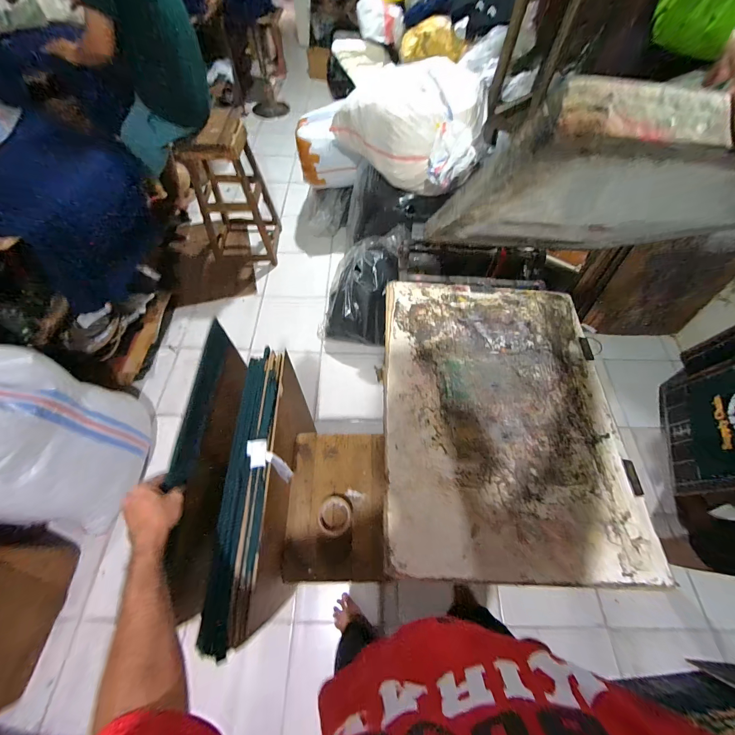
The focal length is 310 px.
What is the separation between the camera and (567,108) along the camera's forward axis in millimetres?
260

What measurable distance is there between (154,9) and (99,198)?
78.2 cm

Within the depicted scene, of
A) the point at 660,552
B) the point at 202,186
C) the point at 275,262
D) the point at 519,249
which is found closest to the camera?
the point at 660,552

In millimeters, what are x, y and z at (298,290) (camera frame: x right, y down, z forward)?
(-449, -502, 2028)

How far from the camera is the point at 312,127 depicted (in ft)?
5.922

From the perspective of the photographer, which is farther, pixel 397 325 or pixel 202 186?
pixel 202 186

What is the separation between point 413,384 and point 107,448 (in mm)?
1222

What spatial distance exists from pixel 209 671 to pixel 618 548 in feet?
4.529

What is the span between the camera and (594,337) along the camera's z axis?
1811 millimetres

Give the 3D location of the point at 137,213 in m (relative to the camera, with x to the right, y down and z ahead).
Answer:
(-1.208, -0.808, 1.629)

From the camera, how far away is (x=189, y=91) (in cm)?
142.4

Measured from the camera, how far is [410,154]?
1.267 meters

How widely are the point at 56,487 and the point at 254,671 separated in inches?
37.73

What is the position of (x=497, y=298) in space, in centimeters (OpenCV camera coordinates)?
(41.9, -22.2, 99.7)

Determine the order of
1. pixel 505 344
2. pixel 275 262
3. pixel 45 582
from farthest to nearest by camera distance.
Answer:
pixel 275 262 > pixel 45 582 > pixel 505 344

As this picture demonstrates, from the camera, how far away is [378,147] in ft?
4.472

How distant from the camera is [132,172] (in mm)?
1507

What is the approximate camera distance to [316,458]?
0.930 metres

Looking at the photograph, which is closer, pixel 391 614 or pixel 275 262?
pixel 391 614

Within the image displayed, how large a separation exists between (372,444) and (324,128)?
1.814 metres

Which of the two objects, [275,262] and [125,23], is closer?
[125,23]

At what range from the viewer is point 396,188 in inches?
57.69

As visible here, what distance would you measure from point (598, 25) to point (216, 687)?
9.548 ft
